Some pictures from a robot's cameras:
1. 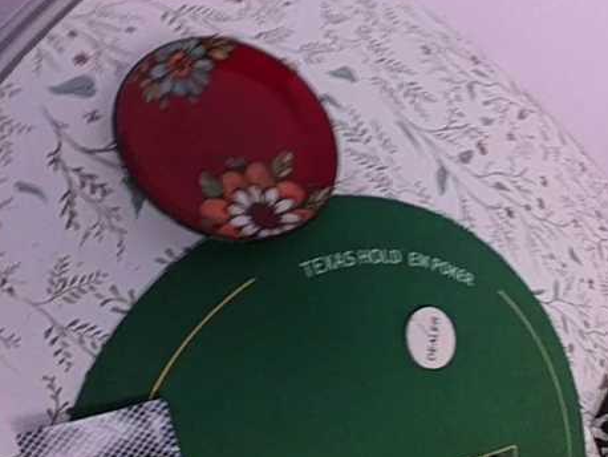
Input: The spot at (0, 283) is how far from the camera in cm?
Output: 20.8 cm
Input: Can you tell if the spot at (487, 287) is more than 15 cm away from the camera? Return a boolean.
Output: true
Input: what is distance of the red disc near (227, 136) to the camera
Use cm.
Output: 29.9 cm
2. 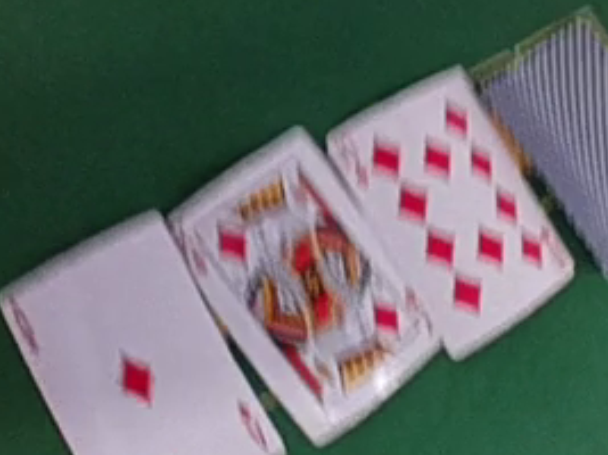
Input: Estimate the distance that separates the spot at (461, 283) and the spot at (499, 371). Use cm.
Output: 3.5 cm
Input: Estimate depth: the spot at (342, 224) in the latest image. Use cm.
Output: 25.3 cm
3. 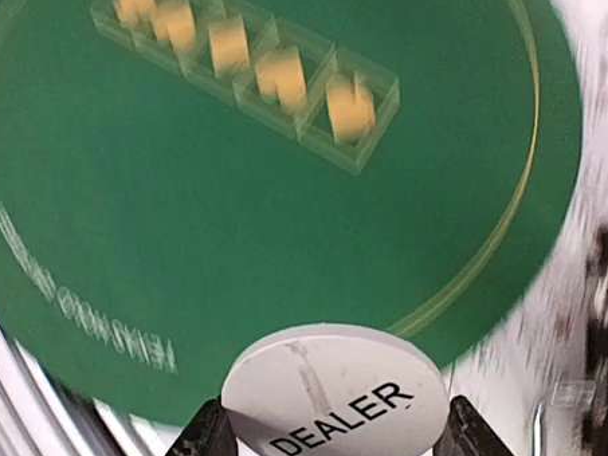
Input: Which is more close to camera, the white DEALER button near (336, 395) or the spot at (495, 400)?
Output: the white DEALER button near (336, 395)
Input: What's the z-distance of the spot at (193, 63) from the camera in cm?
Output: 28.2 cm
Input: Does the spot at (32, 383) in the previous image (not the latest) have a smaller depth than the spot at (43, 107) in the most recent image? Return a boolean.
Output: true
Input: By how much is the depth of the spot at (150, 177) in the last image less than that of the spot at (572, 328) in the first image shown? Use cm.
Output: 15.8 cm
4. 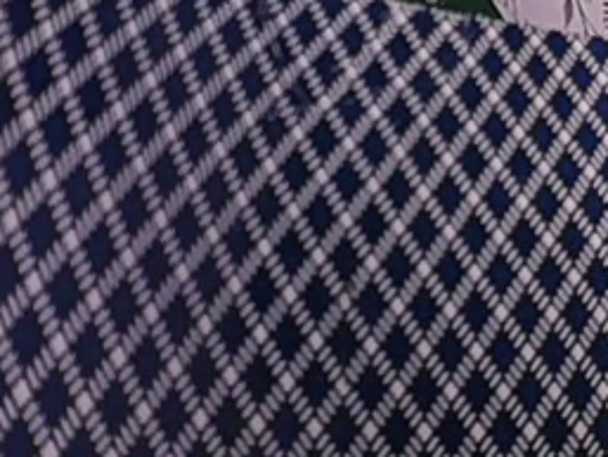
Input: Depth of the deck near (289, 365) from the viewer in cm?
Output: 5.2 cm
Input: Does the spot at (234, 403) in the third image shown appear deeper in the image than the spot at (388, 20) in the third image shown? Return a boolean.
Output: false
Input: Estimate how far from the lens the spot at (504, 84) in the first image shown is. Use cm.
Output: 53.1 cm
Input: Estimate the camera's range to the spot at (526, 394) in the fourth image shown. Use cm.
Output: 5.7 cm
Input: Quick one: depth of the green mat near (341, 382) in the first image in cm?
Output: 28.0 cm
